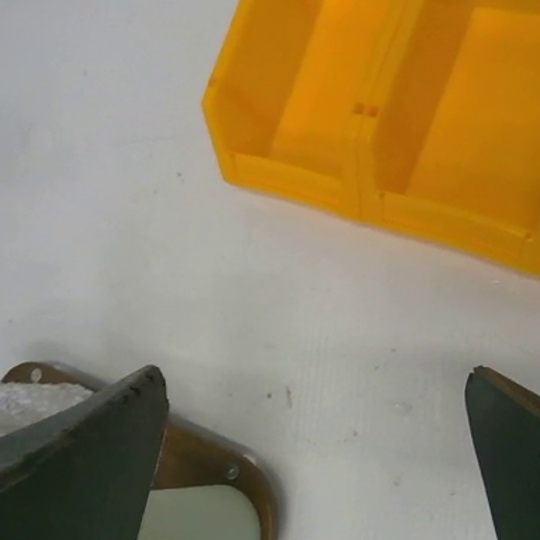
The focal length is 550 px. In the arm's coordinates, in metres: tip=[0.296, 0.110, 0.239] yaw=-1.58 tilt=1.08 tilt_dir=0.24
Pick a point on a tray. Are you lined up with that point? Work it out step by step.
Tray: pixel (256, 498)
Spot straight below the gripper: (466, 389)
Offset right in the image ~ -0.139 m
Offset up in the image ~ -0.074 m
Image right, in the arm's axes = (cos(yaw), sin(yaw)) = (cos(-1.58), sin(-1.58)) = (-0.009, -1.000)
Image up, in the arm's axes = (-sin(yaw), cos(yaw)) = (1.000, -0.009)
Move = offset right * image right + offset up * image up = -0.139 * (-0.009, -1.000) + (-0.074) * (1.000, -0.009) = (-0.073, 0.140) m
Target = tip + move = (0.296, 0.110) + (-0.073, 0.140) = (0.223, 0.250) m
Length of the move = sqrt((-0.073)**2 + 0.140**2) = 0.158 m
Lined up (within 0.02 m)? 0.158 >= 0.02, so no
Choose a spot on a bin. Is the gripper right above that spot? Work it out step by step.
Bin: pixel (335, 71)
Spot straight below the gripper: (466, 389)
Offset right in the image ~ -0.087 m
Offset up in the image ~ 0.238 m
Image right, in the arm's axes = (cos(yaw), sin(yaw)) = (cos(-1.58), sin(-1.58)) = (-0.009, -1.000)
Image up, in the arm's axes = (-sin(yaw), cos(yaw)) = (1.000, -0.009)
Move = offset right * image right + offset up * image up = -0.087 * (-0.009, -1.000) + 0.238 * (1.000, -0.009) = (0.239, 0.085) m
Target = tip + move = (0.296, 0.110) + (0.239, 0.085) = (0.535, 0.195) m
Length of the move = sqrt(0.239**2 + 0.085**2) = 0.254 m
Lined up (within 0.02 m)? 0.254 >= 0.02, so no
